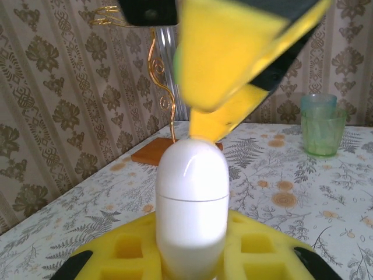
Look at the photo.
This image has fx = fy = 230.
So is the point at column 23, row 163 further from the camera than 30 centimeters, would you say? yes
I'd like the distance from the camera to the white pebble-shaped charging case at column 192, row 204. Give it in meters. Depth: 0.056 meters.
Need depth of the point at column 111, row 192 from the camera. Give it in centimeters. Close to 48.9 centimeters.
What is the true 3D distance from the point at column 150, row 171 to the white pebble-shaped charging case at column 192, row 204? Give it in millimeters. Just about 502 millimeters.
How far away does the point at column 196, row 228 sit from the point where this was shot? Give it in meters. The depth is 0.057 meters.
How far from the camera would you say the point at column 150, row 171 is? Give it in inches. I'd estimate 21.5 inches.
